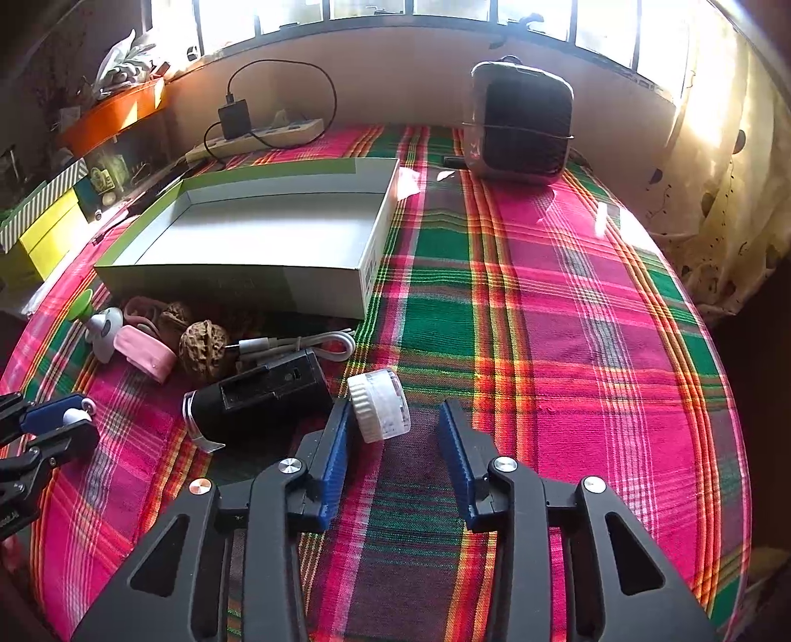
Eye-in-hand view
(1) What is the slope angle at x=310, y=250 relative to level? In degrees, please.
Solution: 1
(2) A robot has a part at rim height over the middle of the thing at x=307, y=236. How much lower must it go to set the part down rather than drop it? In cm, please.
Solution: 3
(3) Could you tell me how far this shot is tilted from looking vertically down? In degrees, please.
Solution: 40
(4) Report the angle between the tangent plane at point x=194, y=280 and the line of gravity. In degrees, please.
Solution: 1
